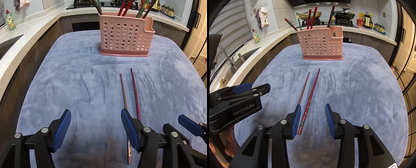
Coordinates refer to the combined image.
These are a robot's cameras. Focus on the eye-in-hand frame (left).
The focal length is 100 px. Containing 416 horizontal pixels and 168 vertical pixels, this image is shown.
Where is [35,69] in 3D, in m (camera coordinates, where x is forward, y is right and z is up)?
(0.430, -0.348, 0.074)

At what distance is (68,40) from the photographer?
426mm

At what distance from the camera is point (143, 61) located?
33.2 centimetres

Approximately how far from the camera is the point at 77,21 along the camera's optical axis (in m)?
0.71

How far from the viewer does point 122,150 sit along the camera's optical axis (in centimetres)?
17.1

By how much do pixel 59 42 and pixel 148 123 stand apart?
476 mm

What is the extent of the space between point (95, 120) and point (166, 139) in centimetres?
16.7

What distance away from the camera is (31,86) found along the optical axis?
26.3cm

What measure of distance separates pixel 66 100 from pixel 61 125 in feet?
0.54

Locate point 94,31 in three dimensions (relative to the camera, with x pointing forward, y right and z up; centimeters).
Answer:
(47.9, -4.2, 28.0)

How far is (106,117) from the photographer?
218mm

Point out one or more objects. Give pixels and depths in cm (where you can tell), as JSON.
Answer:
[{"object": "pink perforated utensil holder", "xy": [123, 37], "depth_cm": 29.2}, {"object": "blue cloth", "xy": [66, 79], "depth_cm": 28.1}, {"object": "green soap bottle", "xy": [10, 20]}]

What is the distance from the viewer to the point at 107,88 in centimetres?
26.4

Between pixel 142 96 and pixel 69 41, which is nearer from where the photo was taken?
pixel 142 96

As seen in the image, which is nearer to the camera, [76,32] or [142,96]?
[142,96]

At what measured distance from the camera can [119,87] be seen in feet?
0.88

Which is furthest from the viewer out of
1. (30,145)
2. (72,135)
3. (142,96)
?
(142,96)

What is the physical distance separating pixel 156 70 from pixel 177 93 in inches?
4.22
